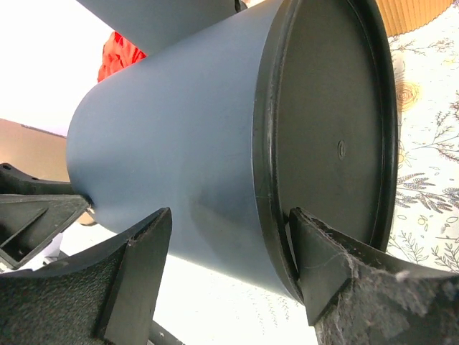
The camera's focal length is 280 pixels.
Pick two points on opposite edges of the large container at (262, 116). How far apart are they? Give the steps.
Real size ≈ 31.7 cm
Opposite edges: (67, 150), (396, 150)
Apparent size = 396 - 67 = 329 px
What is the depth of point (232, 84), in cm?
13.1
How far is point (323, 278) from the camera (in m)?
0.09
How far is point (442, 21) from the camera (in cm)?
30.0
